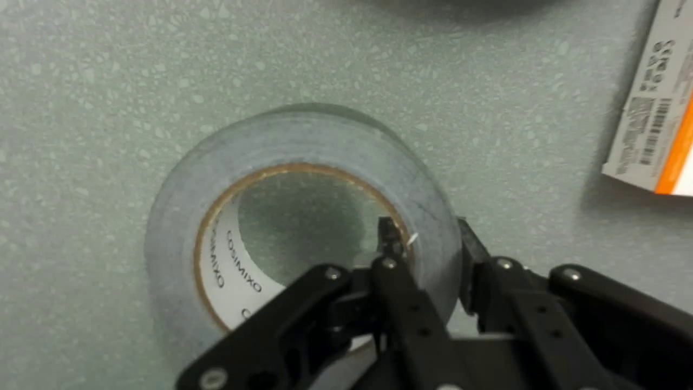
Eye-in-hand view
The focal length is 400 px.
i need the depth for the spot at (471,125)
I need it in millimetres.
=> 246mm
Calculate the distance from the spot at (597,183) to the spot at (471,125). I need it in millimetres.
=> 102mm
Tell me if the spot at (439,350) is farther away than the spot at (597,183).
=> no
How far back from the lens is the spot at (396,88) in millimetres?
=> 234mm
